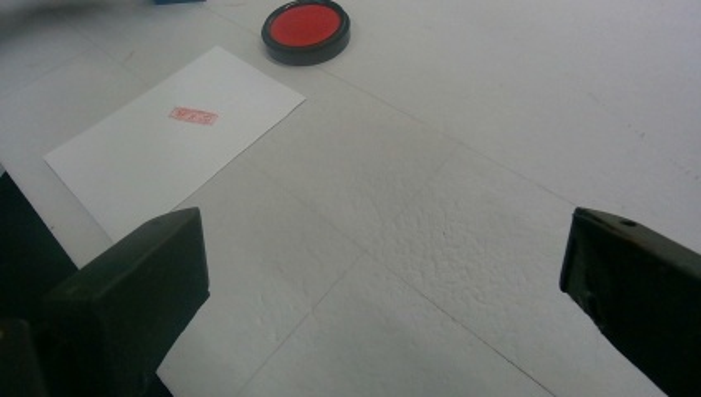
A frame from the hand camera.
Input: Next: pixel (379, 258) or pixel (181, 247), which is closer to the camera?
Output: pixel (181, 247)
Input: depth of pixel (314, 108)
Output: around 24.6 centimeters
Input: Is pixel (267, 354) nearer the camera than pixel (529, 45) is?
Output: yep
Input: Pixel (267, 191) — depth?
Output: around 21.3 centimeters
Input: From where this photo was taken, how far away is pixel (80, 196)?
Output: around 22.2 centimeters
